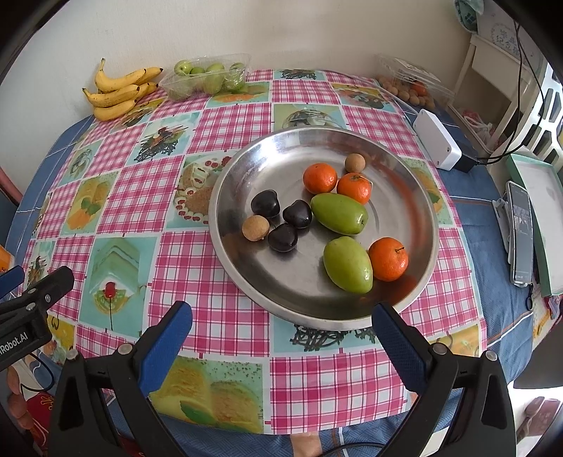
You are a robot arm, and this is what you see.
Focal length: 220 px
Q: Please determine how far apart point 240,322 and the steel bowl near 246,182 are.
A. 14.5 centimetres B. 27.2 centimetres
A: A
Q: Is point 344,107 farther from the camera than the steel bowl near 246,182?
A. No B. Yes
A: B
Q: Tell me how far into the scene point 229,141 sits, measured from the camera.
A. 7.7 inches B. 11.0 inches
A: B
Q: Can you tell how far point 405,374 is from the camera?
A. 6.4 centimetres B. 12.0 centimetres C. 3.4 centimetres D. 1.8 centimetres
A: A
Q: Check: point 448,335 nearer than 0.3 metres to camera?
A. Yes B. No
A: A
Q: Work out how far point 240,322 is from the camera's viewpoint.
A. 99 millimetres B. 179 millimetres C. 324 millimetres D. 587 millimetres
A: B
